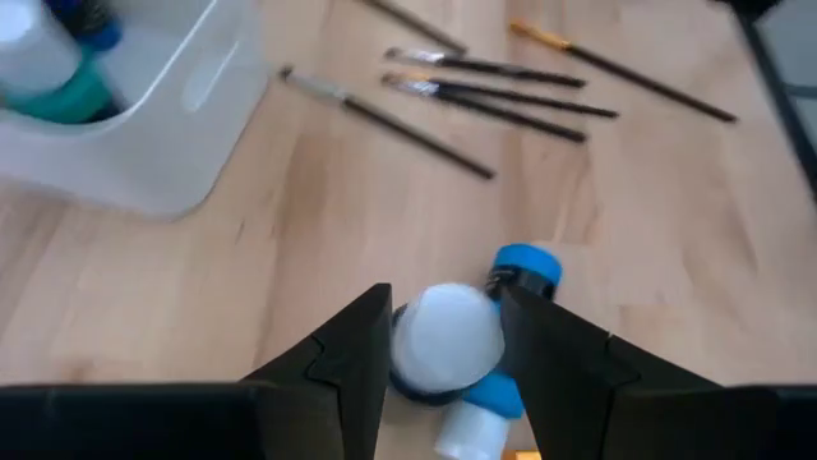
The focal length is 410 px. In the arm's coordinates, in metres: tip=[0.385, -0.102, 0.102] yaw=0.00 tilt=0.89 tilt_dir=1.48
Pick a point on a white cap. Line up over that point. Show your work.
White cap: pixel (472, 440)
Spot straight below the gripper: (450, 305)
Error right in the image ~ 0.022 m
Error up in the image ~ -0.027 m
Image right, in the arm's axes = (cos(yaw), sin(yaw)) = (cos(0.00), sin(0.00)) = (1.000, 0.000)
Image up, in the arm's axes = (-sin(yaw), cos(yaw)) = (0.000, 1.000)
Move = error right * image right + error up * image up = 0.022 * (1.000, 0.000) + (-0.027) * (0.000, 1.000) = (0.022, -0.027) m
Goal = tip + move = (0.385, -0.102) + (0.022, -0.027) = (0.407, -0.129) m
Distance to move = sqrt(0.022**2 + (-0.027)**2) = 0.035 m
Lined up before moving (within 0.02 m)? 0.035 >= 0.02, so no
